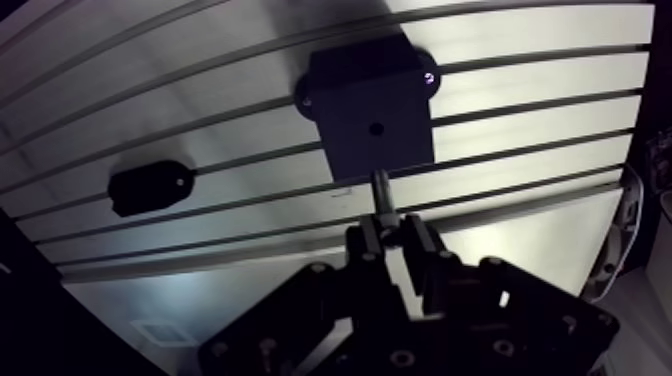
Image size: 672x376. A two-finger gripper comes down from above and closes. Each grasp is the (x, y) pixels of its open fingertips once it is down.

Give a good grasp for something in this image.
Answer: [[310, 119], [432, 95]]

